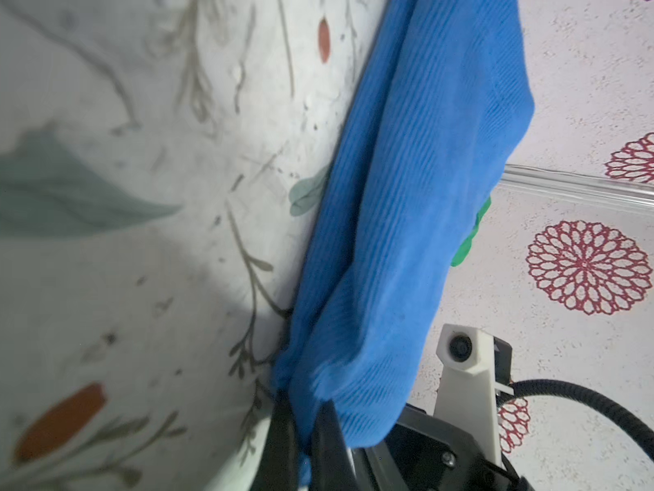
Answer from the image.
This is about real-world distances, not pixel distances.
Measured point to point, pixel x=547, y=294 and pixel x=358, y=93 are 0.774m apart.
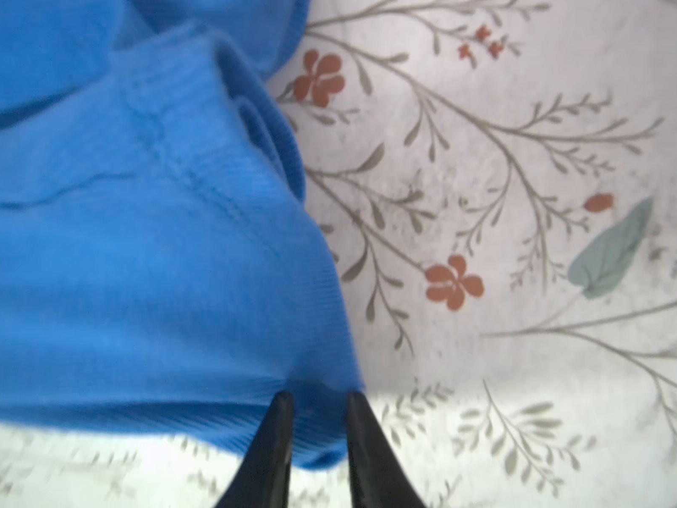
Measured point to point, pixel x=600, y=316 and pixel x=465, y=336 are 0.044m apart.
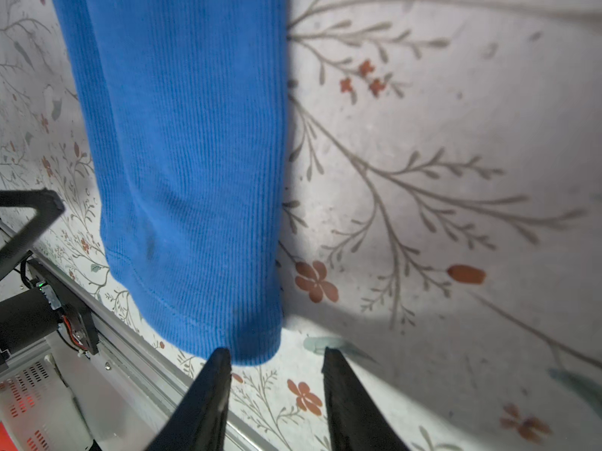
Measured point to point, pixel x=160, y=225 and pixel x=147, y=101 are 0.051m apart.
